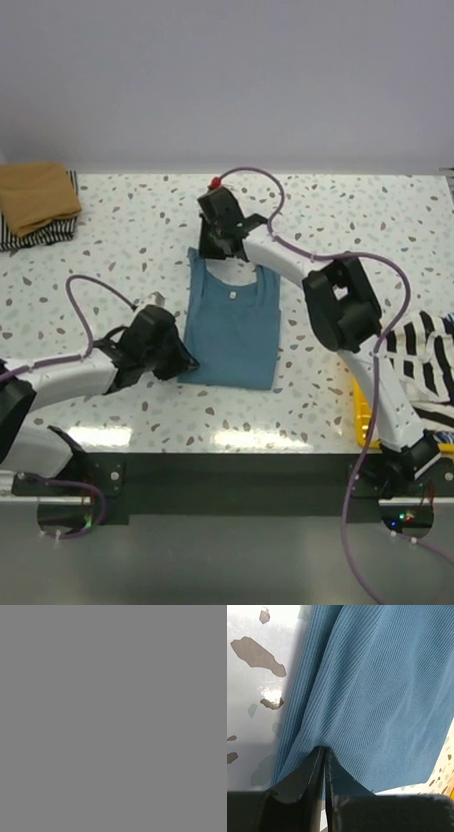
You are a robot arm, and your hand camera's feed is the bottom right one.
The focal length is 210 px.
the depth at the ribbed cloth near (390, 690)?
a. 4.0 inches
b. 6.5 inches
b
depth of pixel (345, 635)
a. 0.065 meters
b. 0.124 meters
b
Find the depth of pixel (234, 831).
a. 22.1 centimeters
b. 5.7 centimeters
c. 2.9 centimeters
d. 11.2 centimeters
c
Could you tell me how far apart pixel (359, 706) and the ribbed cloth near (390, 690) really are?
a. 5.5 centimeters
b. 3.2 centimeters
b
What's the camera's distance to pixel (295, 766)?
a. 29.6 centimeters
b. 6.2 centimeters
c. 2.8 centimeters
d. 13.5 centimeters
d
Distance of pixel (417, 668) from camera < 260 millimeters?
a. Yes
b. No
a
